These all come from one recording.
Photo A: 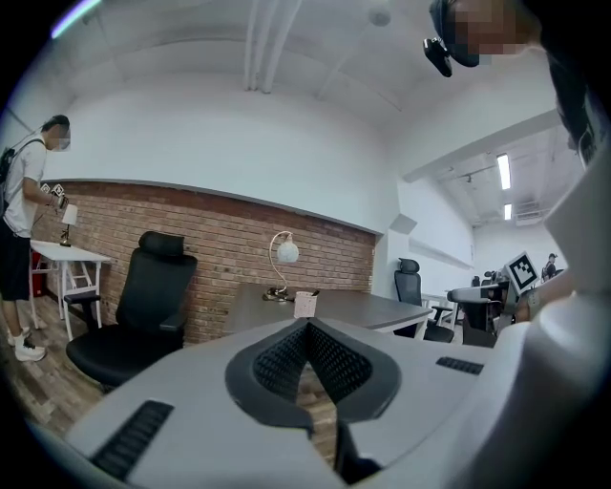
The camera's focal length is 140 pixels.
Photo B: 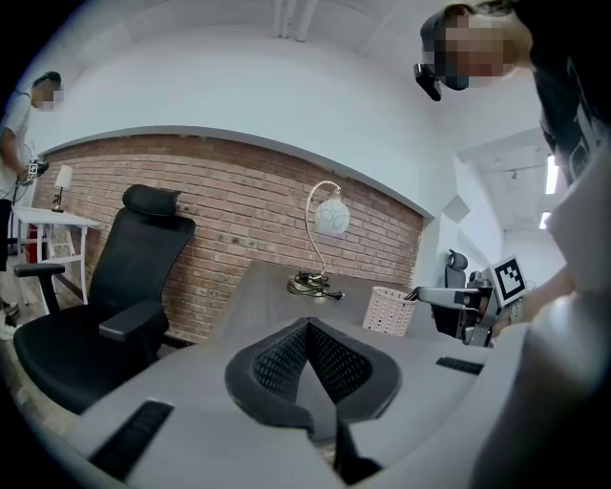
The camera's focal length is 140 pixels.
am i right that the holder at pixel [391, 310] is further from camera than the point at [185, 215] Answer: no
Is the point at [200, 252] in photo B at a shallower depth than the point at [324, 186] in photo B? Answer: yes
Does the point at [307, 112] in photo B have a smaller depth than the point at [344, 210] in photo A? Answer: yes
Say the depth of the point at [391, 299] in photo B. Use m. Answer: 0.21
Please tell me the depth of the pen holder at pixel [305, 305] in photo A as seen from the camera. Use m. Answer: 0.53
